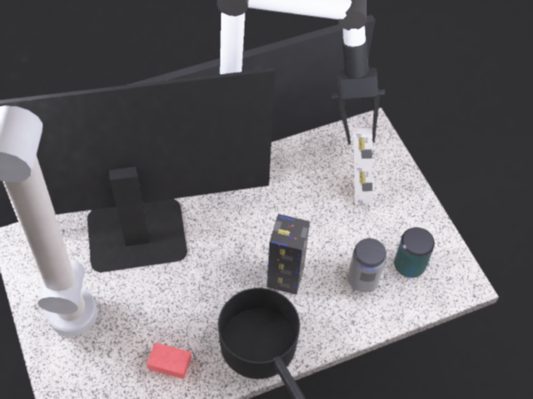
Query: At what distance from the camera does the jar @ [366, 264] appear? Tell me briefly.
Result: Measured from the camera, the jar @ [366, 264] is 1.75 m away.
Query: The box @ [287, 253] is how far from the camera? Use a full sentence.
Result: As far as I can tell, the box @ [287, 253] is 1.70 m from the camera.
Query: The monitor @ [149, 157]: more than 3 m from the lens or not? (yes/no)
Result: no
Query: Which has the larger distance to the camera, the pot @ [260, 335] or the point at [406, 138]? Use a full sentence.
Result: In this photo, of the pot @ [260, 335] and the point at [406, 138], the more distant one is the point at [406, 138].
Query: From where this photo was taken, how far away is the point at [168, 212]? Use a full sentence.
Result: The distance from the camera to the point at [168, 212] is 1.94 m.
